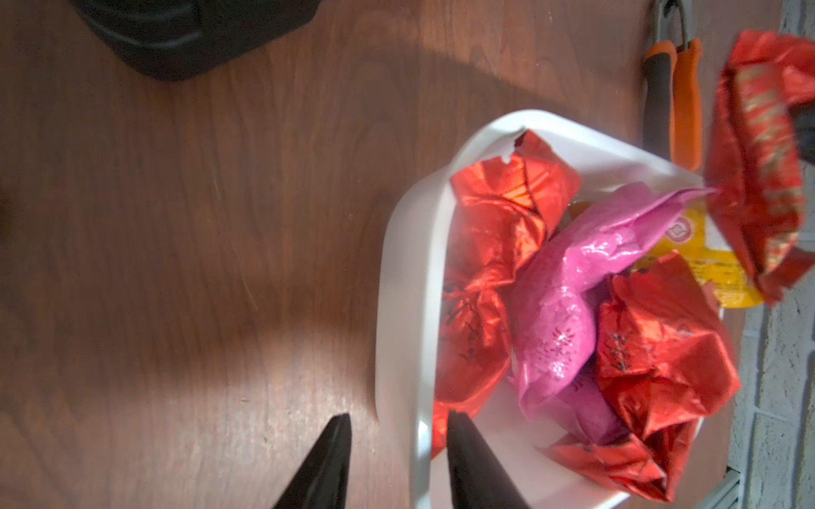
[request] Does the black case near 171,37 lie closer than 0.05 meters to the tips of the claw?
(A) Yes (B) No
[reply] B
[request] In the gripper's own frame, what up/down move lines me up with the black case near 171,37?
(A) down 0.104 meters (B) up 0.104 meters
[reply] B
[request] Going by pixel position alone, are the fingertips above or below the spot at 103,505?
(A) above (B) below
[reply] A
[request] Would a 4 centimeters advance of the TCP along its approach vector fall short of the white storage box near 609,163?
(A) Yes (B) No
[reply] A
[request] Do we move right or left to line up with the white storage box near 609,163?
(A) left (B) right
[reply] B
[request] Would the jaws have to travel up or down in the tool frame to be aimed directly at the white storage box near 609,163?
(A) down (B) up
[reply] B
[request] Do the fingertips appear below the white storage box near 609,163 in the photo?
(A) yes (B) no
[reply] A
